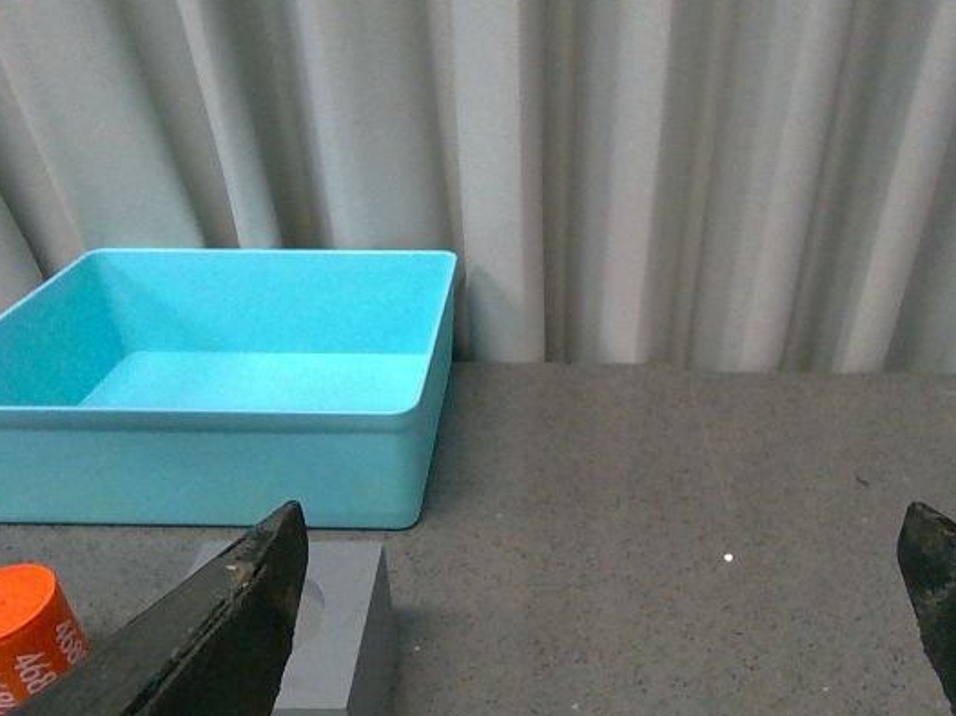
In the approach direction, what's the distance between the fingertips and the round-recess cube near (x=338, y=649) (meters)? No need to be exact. 0.12 m
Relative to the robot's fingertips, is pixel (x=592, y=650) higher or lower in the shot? Lower
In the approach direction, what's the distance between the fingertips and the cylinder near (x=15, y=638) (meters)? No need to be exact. 0.13 m
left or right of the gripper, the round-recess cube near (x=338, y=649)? Left
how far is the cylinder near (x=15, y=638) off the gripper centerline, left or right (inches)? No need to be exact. Left by 9 in
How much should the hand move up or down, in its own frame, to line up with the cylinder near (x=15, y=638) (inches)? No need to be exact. Down by 7 in
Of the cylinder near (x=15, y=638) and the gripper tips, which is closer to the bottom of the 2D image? The cylinder near (x=15, y=638)
